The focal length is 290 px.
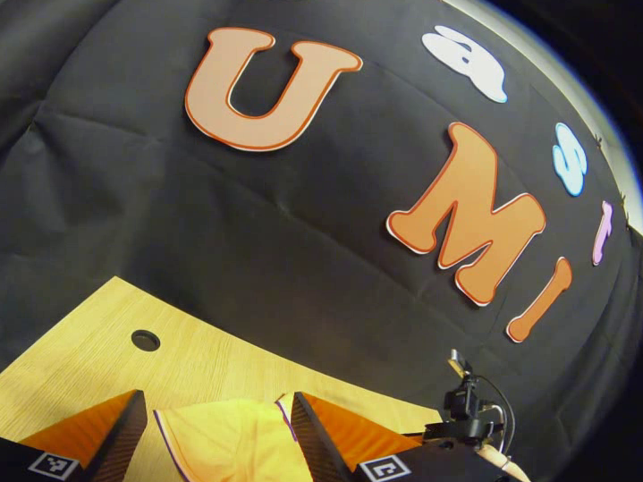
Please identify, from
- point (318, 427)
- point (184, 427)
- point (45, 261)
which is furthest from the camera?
point (45, 261)

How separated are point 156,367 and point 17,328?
45.6cm

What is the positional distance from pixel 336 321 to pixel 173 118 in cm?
54.8

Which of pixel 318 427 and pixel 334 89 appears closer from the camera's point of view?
pixel 318 427

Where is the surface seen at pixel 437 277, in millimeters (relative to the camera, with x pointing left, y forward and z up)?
(-254, 575, -77)

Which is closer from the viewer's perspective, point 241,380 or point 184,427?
point 184,427

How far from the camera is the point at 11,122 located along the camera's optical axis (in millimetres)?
237

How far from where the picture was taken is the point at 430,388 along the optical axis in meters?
0.699

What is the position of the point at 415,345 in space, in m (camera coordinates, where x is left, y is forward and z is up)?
(-0.246, 0.632, -0.268)

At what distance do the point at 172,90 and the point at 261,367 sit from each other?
2.110ft

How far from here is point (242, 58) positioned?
15.85 inches

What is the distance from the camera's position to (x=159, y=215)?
461mm

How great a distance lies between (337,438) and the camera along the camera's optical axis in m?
0.093

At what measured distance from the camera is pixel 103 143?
1.278 ft

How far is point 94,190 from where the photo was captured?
0.411 meters

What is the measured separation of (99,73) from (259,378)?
30.04 inches

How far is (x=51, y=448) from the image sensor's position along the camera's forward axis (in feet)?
0.127

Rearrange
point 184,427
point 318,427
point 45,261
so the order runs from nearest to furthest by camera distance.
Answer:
point 318,427 < point 184,427 < point 45,261

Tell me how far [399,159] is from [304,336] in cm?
44.5

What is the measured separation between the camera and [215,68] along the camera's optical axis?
0.399 meters

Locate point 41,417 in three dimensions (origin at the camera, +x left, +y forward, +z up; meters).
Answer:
(0.301, 0.144, -0.232)

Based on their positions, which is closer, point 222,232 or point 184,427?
point 184,427

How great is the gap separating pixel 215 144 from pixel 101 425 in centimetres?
47.9
